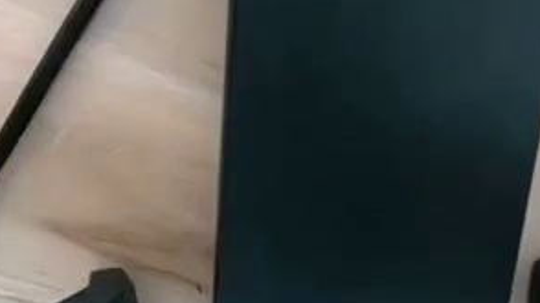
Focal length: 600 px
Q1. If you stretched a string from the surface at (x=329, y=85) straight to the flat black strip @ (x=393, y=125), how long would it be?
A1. 1.1 cm

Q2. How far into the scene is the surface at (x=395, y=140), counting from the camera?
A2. 8.7 cm

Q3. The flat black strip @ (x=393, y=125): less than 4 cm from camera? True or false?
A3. False

